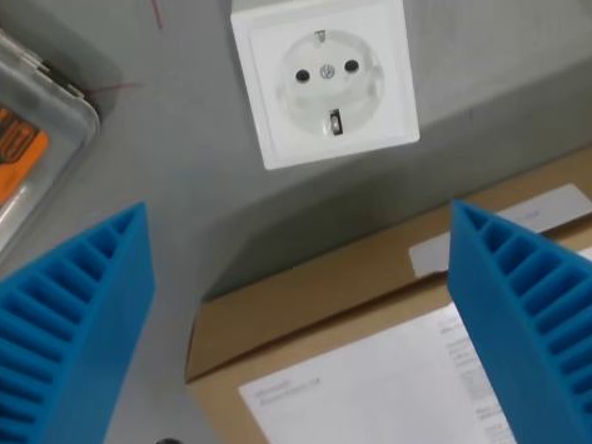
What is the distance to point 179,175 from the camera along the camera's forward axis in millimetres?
345

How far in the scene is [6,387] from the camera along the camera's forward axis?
101 mm

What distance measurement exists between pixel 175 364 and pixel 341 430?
0.338 feet

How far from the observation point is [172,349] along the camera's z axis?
38.8cm

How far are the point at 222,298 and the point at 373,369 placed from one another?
8.8 cm

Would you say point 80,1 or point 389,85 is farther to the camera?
point 80,1

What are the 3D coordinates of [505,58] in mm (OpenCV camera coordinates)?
(89, -70, 323)

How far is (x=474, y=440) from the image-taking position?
13.21 inches

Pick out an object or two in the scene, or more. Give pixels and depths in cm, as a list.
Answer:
- white socket [324,65]: 28.9 cm
- brown cardboard box [329,315]: 30.8 cm

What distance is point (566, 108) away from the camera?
333 mm

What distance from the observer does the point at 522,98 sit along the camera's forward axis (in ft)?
1.085

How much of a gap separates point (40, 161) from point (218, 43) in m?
0.089

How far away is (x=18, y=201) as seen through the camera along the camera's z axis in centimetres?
32.5

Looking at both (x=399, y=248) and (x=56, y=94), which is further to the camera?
(x=399, y=248)

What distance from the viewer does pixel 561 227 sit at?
293mm

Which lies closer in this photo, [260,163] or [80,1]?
[80,1]

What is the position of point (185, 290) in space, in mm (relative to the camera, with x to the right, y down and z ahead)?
(-54, 34, 372)

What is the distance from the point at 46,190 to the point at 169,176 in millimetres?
53
